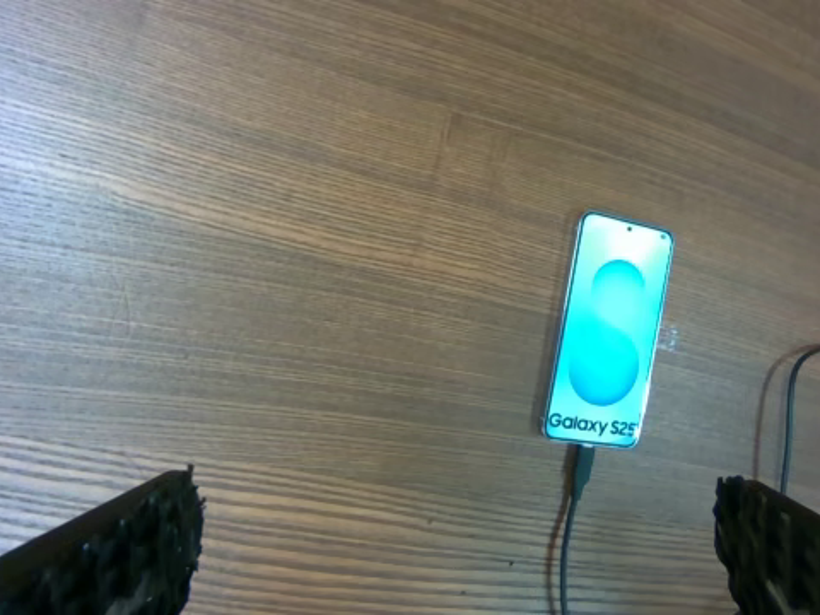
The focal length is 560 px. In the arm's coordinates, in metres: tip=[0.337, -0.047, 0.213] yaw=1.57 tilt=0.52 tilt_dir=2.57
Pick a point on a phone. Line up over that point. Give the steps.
Phone: pixel (598, 392)
Where the gripper would land: (345, 359)
Gap right in the image: about 0.158 m
Gap up in the image: about -0.024 m
Image right, in the arm's axes = (cos(yaw), sin(yaw)) = (cos(1.57), sin(1.57)) = (0.001, 1.000)
Image up, in the arm's axes = (-sin(yaw), cos(yaw)) = (-1.000, 0.001)
Move = gap right * image right + gap up * image up = 0.158 * (0.001, 1.000) + (-0.024) * (-1.000, 0.001) = (0.024, 0.158) m
Goal = tip + move = (0.337, -0.047) + (0.024, 0.158) = (0.361, 0.111) m
Distance to move = sqrt(0.024^2 + 0.158^2) = 0.160 m
Already lined up (within 0.02 m)? 0.160 >= 0.02, so no
